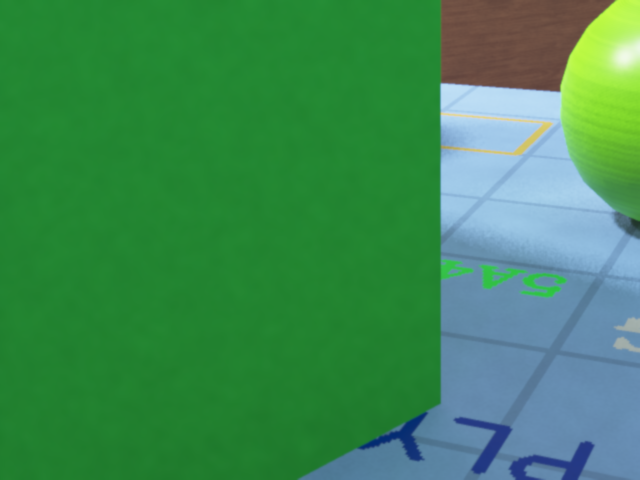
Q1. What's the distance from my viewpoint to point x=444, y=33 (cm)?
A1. 339.8

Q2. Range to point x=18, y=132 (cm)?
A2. 17.5

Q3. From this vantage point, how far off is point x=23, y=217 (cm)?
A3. 17.9

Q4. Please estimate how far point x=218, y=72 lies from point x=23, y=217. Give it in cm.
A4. 4.1

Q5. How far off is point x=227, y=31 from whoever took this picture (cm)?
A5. 19.7

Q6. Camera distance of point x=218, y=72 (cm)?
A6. 19.7

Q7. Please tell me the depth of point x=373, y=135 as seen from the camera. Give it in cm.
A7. 22.6

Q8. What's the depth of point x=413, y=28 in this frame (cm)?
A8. 22.7

